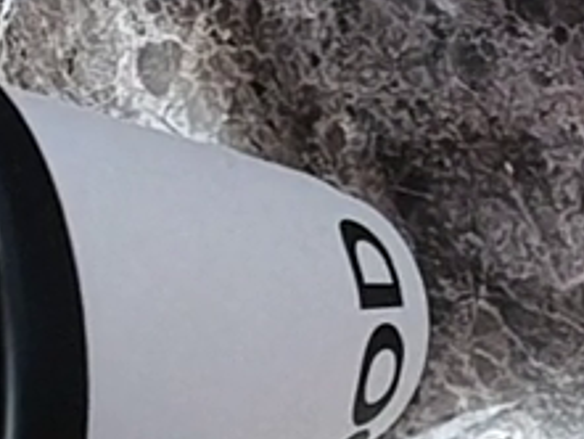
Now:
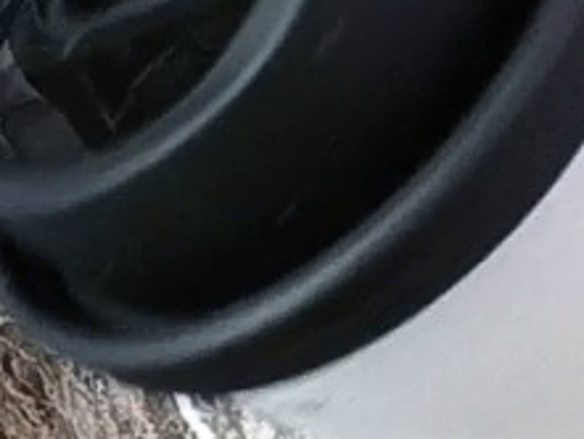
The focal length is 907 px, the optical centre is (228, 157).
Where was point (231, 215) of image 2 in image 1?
moved
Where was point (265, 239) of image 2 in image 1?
moved
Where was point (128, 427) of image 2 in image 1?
out of view
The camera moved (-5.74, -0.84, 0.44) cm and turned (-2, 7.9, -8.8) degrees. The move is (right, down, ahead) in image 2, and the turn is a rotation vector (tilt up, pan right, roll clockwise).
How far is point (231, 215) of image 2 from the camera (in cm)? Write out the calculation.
Same point in image 1: it moved, so can't triangulate
Depth by eye ≈ 6.9 cm
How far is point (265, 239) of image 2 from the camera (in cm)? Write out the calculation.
Same point in image 1: it moved, so can't triangulate
Depth by eye ≈ 7.0 cm
